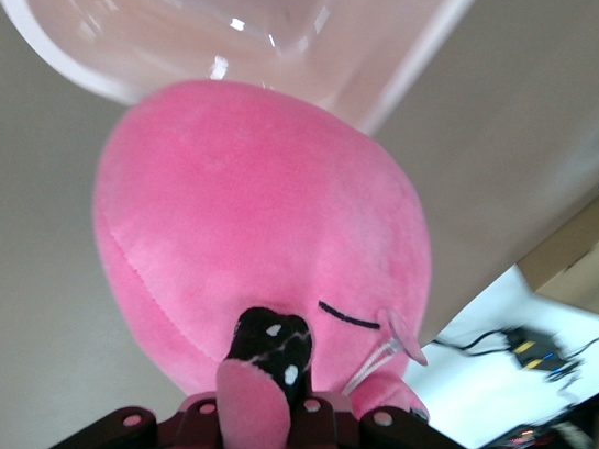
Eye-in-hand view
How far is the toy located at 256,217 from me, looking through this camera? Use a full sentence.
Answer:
The camera sees the toy located at 256,217 at a depth of 203mm.
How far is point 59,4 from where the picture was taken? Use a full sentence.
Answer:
Measured from the camera, point 59,4 is 248mm away.
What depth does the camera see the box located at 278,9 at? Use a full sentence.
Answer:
In this image, the depth of the box located at 278,9 is roughly 366mm.
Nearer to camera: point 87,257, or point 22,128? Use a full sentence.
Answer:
Depth-wise, of point 87,257 and point 22,128, the nearer is point 22,128.
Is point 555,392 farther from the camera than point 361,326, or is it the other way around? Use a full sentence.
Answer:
Of the pair point 555,392 and point 361,326, the one farther out is point 555,392.
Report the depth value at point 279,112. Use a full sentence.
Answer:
Point 279,112 lies at roughly 232mm from the camera.
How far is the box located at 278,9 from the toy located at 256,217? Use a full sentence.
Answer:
Measured in 3D, the distance from the box located at 278,9 to the toy located at 256,217 is 247mm.
